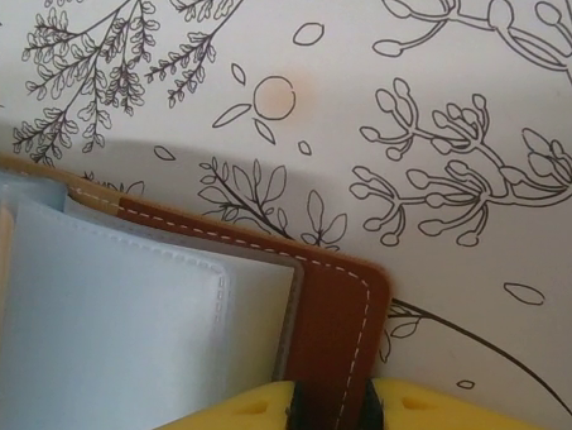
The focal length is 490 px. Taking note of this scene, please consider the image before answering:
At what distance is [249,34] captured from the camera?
0.326ft

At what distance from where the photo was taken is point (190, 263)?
92 millimetres

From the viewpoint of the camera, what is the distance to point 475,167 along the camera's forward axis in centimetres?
8.4

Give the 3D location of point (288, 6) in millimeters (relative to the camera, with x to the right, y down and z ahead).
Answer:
(1, -40, 96)

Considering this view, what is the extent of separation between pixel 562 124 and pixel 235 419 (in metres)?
0.070

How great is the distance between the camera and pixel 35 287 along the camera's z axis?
0.340 ft

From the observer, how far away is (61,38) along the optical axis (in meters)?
0.118

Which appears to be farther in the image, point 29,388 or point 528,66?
point 29,388

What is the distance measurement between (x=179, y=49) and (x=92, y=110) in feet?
0.085

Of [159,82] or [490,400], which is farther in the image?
[159,82]

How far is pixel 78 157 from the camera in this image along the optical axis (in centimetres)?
11.8

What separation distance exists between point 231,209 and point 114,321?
0.032m

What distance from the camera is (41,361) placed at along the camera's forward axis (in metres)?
0.104

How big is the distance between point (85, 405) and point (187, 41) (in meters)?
0.077

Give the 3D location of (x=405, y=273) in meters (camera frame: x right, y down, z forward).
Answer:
(0.022, 0.011, 0.090)

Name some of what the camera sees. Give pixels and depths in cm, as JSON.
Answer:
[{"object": "card holder", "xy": [331, 305], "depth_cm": 9.1}]

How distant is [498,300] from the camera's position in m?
0.084
